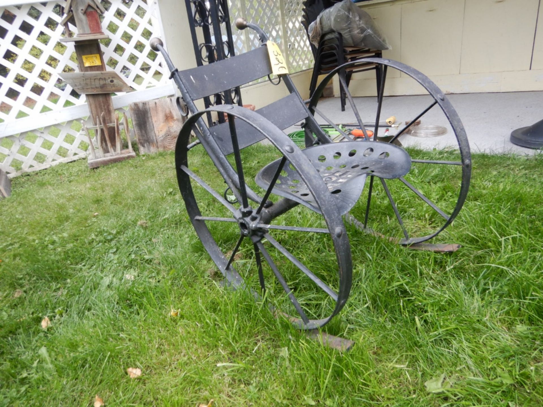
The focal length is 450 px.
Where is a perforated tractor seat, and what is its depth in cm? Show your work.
Position in the image: (338, 171)
Edges: (260, 186), (410, 157)
Span in the image = sqrt((410 - 260)^2 + (186 - 157)^2) = 153 px
Actual span: about 40.9 cm
Depth = focal length * actual span / span in the image = 450 * 40.9 / 153 = 120.3 cm
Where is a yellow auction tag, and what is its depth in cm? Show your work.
Position in the image: (276, 58)
Edges: (270, 40), (282, 73)
Span in the image = sqrt((282 - 270)^2 + (73 - 40)^2) = 35 px
Actual span: about 10.8 cm
Depth = focal length * actual span / span in the image = 450 * 10.8 / 35 = 138.9 cm
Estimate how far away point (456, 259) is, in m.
1.334
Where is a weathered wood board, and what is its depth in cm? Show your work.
Position in the image: (95, 82)
Edges: (58, 75), (129, 87)
Span in the image = sqrt((129 - 58)^2 + (87 - 75)^2) = 72 px
Actual span: about 41.4 cm
Depth = focal length * actual span / span in the image = 450 * 41.4 / 72 = 258.8 cm
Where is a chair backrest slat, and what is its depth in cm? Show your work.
Position in the image: (271, 112)
Edges: (217, 142), (303, 105)
Span in the image = sqrt((303 - 217)^2 + (142 - 105)^2) = 94 px
Actual span: about 29.5 cm
Depth = focal length * actual span / span in the image = 450 * 29.5 / 94 = 141.2 cm
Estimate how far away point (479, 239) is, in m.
1.358
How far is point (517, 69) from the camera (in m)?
3.230
